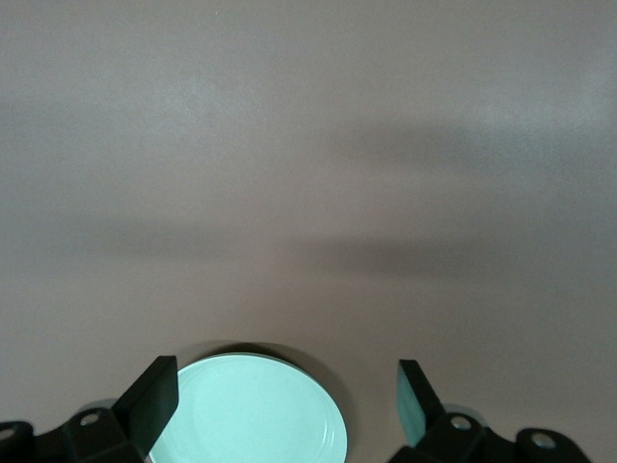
Prompt: how far is the mint-green plate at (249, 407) in front of gripper along the direction its pointing
No need to be exact.
Response: about 8 in

Prompt: I need to point straight at the mint-green plate. How much left/right, how much up/down? No need to be exact.
Response: left by 2 in, then down by 5 in

